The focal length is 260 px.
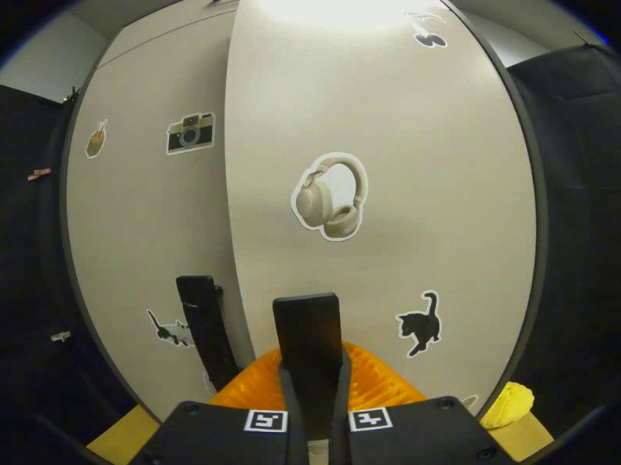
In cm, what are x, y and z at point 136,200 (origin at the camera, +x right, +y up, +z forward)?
(-19.0, 3.9, 22.5)

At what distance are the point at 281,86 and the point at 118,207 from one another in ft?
0.777

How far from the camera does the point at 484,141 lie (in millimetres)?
130

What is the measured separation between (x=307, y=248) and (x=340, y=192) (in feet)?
0.132

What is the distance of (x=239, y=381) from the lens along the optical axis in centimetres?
9.3

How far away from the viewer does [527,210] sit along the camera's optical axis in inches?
5.26

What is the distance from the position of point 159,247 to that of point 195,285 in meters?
0.080

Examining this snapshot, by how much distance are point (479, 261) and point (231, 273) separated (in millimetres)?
207

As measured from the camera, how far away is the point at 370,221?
0.138m

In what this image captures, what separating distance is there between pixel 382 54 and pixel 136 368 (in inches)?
19.07

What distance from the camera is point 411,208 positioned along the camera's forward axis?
13.8 cm

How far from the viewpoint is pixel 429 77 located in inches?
4.89

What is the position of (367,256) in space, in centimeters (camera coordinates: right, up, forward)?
(3.3, -1.5, 14.1)

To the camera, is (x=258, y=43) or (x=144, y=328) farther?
(x=144, y=328)

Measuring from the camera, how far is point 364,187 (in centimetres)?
13.6

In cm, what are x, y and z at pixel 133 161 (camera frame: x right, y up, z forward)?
(-19.9, 8.9, 22.1)

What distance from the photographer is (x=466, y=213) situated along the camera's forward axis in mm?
138

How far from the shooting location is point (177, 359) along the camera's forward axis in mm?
243

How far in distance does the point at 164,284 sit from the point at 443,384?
0.293 meters

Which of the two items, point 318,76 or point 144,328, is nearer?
point 318,76
